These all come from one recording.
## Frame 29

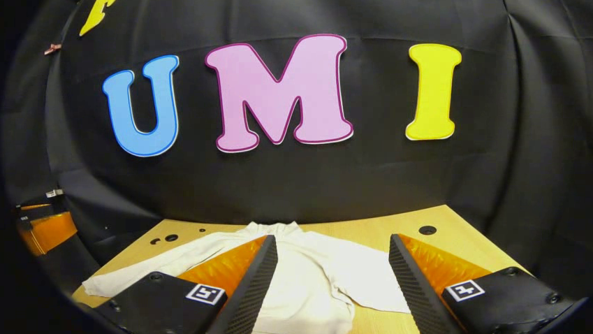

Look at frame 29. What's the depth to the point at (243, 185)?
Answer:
67.0 centimetres
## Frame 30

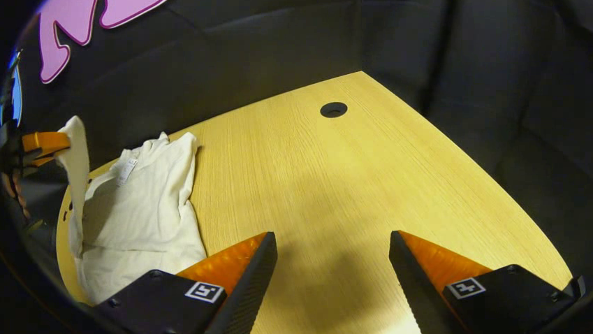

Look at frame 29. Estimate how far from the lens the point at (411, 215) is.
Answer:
67.2 centimetres
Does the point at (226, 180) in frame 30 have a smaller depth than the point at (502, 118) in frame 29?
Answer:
yes
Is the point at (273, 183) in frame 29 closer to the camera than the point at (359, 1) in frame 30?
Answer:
no
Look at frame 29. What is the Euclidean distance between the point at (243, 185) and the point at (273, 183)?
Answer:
9.0 centimetres
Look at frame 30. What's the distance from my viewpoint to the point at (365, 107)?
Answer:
41.5 centimetres
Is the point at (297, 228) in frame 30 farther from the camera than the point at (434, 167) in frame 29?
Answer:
no
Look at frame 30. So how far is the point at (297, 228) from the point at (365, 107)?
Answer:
29.5 centimetres
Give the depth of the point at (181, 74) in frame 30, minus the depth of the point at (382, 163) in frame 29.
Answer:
-22.9 centimetres
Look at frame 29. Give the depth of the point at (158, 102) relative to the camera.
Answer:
54.5 centimetres
